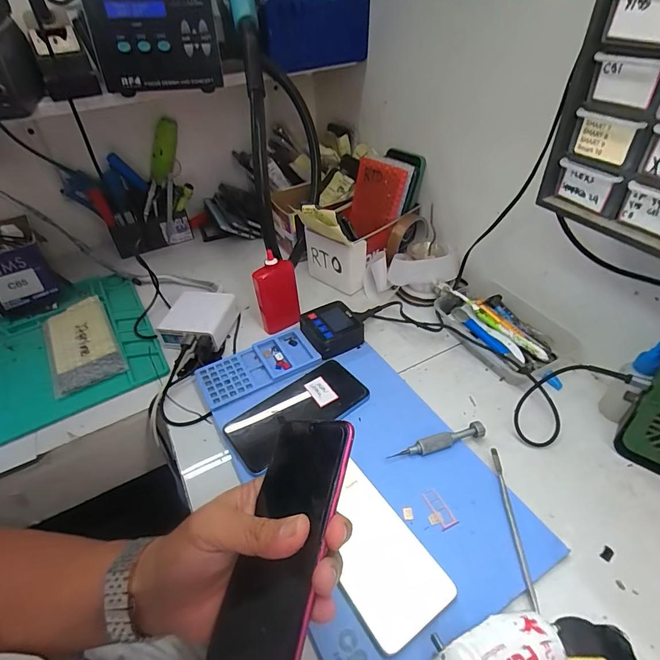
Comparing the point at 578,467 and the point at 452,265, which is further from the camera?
the point at 452,265

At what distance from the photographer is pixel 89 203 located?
2.448ft

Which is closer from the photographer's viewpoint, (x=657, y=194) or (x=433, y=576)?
(x=657, y=194)

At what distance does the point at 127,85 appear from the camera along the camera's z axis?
509mm

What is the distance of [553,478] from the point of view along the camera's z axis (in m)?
0.410

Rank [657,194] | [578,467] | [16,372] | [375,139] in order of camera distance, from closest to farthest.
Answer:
[657,194] < [578,467] < [16,372] < [375,139]

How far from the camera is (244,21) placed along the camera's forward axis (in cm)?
51.1

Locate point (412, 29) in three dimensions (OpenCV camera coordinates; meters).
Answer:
(0.117, -0.428, 0.571)

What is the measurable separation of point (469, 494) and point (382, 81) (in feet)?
2.043

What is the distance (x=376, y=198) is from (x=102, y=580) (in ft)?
1.874

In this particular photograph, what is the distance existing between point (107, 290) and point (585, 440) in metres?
0.725

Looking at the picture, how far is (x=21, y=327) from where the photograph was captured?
2.045ft

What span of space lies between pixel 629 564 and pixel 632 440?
4.50 inches

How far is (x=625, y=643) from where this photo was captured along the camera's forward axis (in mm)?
307

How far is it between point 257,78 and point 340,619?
545 millimetres

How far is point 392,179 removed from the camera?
61.2 centimetres

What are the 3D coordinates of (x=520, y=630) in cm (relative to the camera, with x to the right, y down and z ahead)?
(13.6, 21.5, 28.7)

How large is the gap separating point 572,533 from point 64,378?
1.971 ft

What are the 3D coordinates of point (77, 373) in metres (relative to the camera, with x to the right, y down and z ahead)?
(-0.330, 0.057, 0.526)

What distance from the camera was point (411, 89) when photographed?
664mm

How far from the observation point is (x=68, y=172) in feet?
2.305

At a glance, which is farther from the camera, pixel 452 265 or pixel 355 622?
pixel 452 265

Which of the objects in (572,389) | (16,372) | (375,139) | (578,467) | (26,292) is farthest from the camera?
(375,139)
